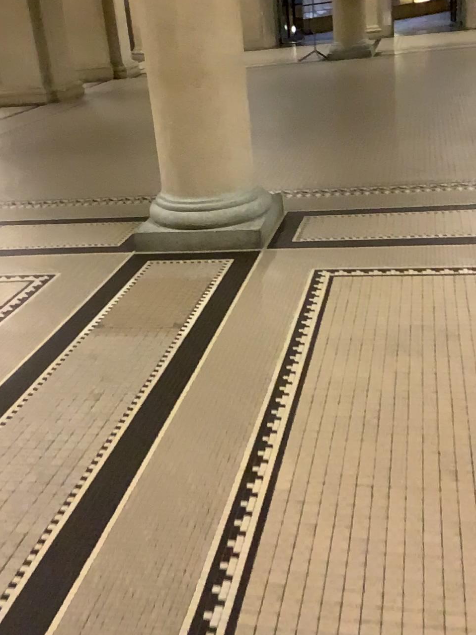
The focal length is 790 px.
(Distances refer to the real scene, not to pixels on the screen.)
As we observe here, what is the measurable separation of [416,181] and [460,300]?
1849mm

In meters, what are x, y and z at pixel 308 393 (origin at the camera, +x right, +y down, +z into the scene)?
(0.24, 0.25, 2.69)

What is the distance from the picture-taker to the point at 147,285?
3769mm

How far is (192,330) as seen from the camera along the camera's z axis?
327cm

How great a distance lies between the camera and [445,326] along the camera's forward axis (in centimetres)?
306

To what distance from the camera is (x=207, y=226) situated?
14.1ft

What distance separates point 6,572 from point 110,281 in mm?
2021

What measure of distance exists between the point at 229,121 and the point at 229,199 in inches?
17.1

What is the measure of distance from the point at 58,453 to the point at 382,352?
120 cm

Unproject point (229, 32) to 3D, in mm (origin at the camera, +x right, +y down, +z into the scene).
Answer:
(-41, -1446, 3942)

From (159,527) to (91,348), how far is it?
122 cm

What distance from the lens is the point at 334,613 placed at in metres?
1.78

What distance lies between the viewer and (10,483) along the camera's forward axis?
2.38m

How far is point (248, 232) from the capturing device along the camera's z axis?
427cm

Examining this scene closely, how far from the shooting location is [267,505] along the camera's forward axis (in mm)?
2159

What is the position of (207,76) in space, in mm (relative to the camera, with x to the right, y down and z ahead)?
(-154, -1220, 3957)

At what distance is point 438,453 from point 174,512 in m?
0.77

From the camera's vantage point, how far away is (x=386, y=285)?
11.5 feet
